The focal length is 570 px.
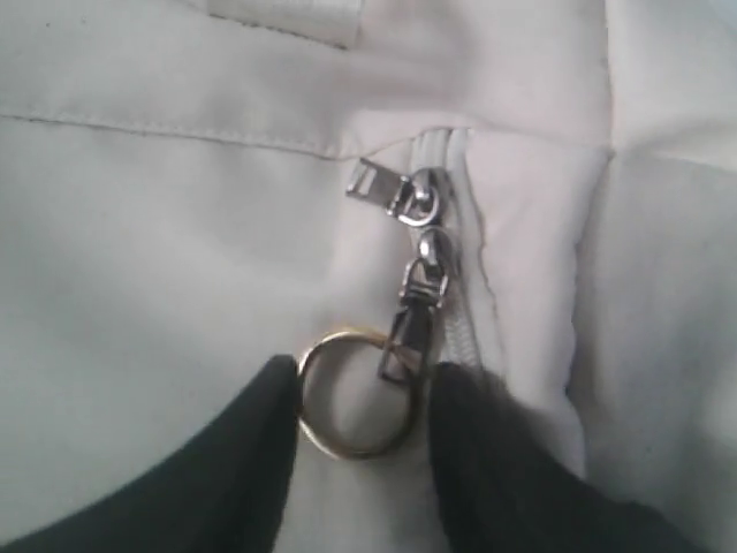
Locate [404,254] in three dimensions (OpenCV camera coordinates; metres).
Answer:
(0.008, 0.000, 0.122)

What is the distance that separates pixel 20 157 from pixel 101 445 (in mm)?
71

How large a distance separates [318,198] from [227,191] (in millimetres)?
22

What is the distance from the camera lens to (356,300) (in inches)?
4.80

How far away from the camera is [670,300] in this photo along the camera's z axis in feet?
0.39

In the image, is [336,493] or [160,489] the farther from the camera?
[336,493]

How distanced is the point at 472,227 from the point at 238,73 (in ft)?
0.23

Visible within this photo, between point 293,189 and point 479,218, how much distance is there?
1.81 inches

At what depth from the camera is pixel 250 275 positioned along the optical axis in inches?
5.21

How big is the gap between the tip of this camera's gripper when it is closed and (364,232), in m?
0.04

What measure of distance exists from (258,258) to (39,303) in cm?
5.1

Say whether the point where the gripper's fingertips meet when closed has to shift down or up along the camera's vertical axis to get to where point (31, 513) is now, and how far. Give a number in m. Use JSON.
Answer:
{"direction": "down", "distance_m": 0.026}

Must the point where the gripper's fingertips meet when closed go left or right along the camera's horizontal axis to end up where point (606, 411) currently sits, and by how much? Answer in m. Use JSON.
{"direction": "right", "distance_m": 0.049}

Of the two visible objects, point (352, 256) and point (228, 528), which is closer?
point (228, 528)

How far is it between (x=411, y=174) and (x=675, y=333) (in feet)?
0.21

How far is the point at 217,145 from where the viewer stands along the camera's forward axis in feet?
0.46

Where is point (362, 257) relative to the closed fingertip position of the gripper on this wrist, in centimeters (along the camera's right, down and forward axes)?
(-0.1, -3.1, 0.3)

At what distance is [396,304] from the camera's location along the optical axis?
0.392 ft

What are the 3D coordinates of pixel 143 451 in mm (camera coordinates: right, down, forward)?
(-50, 45, 129)

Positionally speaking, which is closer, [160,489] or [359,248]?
[160,489]

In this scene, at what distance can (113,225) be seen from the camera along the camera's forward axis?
0.14 m

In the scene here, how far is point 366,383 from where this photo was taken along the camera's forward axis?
119 mm

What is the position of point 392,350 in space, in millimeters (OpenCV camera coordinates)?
(5, 20, 117)

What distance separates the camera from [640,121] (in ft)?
0.41

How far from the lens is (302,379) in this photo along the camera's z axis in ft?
0.34
